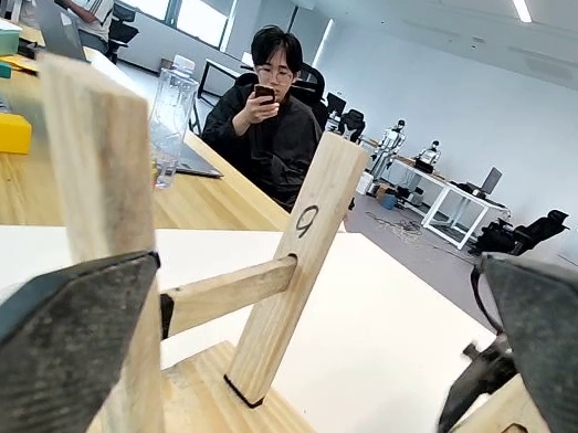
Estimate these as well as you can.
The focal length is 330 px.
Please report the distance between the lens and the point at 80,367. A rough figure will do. The depth is 6 cm.
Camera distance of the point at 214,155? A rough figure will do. I'd estimate 94 cm.
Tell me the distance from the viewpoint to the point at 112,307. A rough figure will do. Roughly 7 cm.
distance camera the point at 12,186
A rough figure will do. Estimated at 44 cm.
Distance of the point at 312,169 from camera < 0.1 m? no
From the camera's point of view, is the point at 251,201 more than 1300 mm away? no
